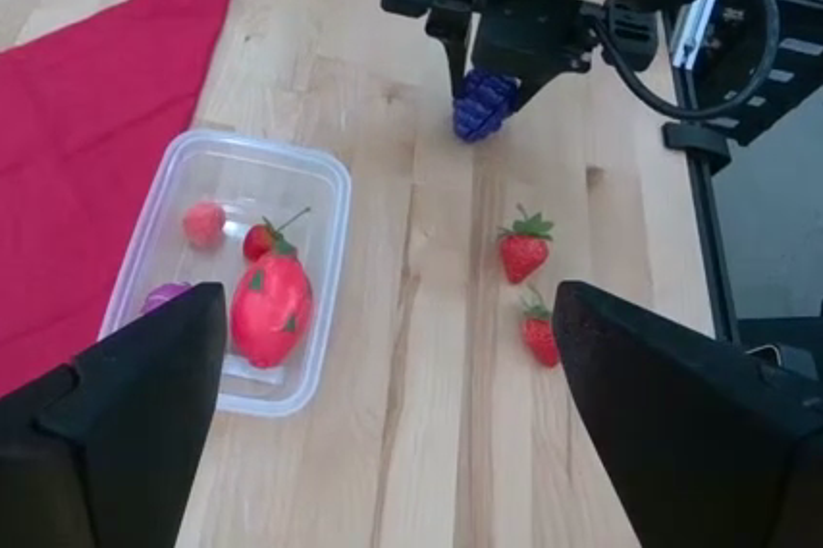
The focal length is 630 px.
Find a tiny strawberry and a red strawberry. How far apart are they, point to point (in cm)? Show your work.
Tiny strawberry: at (536, 325), depth ≈ 41.6 cm
Red strawberry: at (523, 240), depth ≈ 43.3 cm
Gap across the image ≈ 5.6 cm
Depth gap = 43.3 - 41.6 = 1.7 cm
Straight-line distance = sqrt(gap across the image^2 + depth gap^2) = sqrt(5.6^2 + 1.7^2) = 5.9 cm
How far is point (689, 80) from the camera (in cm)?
58.3
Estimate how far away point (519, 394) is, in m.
0.404
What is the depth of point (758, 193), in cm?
158.2
